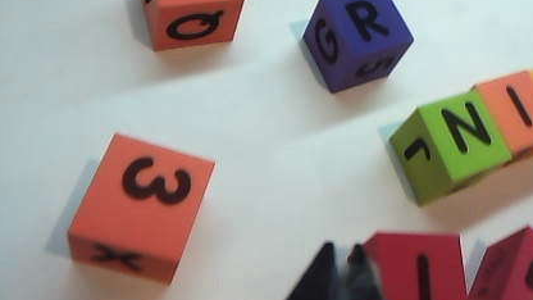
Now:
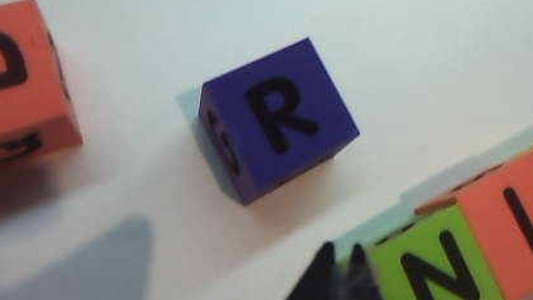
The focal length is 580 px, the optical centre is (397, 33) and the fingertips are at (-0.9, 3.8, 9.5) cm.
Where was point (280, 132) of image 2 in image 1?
[366, 30]
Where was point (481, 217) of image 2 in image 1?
[492, 99]
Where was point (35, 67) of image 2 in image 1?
out of view
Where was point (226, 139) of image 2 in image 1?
[331, 33]
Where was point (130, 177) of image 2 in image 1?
[260, 65]
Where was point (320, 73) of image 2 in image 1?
[389, 3]
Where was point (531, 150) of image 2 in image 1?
[524, 70]
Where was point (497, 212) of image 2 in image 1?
[502, 98]
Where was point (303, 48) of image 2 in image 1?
out of view
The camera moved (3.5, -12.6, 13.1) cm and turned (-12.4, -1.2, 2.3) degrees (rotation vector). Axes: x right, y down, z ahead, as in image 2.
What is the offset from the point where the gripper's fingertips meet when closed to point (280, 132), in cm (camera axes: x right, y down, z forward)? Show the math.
Same point in image 1: (366, 30)
Lens distortion: small
Corrected for the turn = (366, 30) rotated by (12.4, 1.2, -2.3) degrees = (375, -97)
Parallax in y = -97 - 132 = -229 px
Pixels from centre = -97 - 33 = -130 px
Depth = (focal length * move down - pixels from centre * move ahead) / parallax = (580 * (-12.6) - (-130) * 13.1) / (-229) = (-7308 - (-1703)) / (-229) = -5605 / (-229) = 24.5 cm
Right of the camera = (x - centre x) * depth / focal length = (280 - 397) * 24.5 / 580 = -4.9 cm
Down from the camera = (y - centre y) * depth / focal length = (132 - 33) * 24.5 / 580 = 4.2 cm
From the fingertips = (right, down, depth) - fingertips = (-4.9, 4.2, 24.5) - (-0.9, 3.8, 9.5) = (-4.0, 0.4, 15.0) cm
Between the fingers? no
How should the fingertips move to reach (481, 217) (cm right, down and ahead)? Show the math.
Same point in image 1: (492, 99)
Lens distortion: small
Corrected for the turn = (492, 99) rotated by (12.4, 1.2, -2.3) degrees = (505, -31)
Parallax in y = -31 - 217 = -248 px
Pixels from centre = -31 - 33 = -64 px
Depth = (focal length * move down - pixels from centre * move ahead) / parallax = (580 * (-12.6) - (-64) * 13.1) / (-248) = (-7308 - (-838.4)) / (-248) = -6469.6 / (-248) = 26.1 cm
Right of the camera = (x - centre x) * depth / focal length = (481 - 397) * 26.1 / 580 = 3.8 cm
Down from the camera = (y - centre y) * depth / focal length = (217 - 33) * 26.1 / 580 = 8.3 cm
From the fingertips = (right, down, depth) - fingertips = (3.8, 8.3, 26.1) - (-0.9, 3.8, 9.5) = (4.7, 4.5, 16.6) cm
Between the fingers? no
